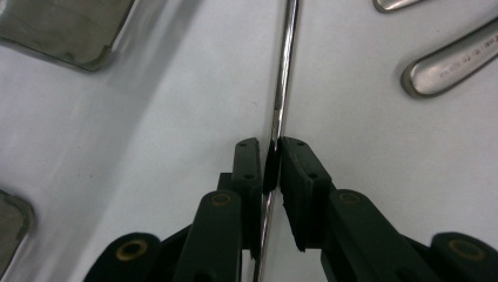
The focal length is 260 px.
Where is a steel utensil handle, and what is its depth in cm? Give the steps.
Pixel: (451, 66)
Edge pixels: (446, 45), (464, 77)
Size in the image = sqrt((464 - 446)^2 + (77 - 45)^2) = 37 px
Physical size: about 1.5 cm
Depth = focal length * physical size / size in the image = 260 * 1.5 / 37 = 10.5 cm
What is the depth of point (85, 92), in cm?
10.7
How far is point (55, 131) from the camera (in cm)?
10.8
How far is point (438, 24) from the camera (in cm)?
10.9
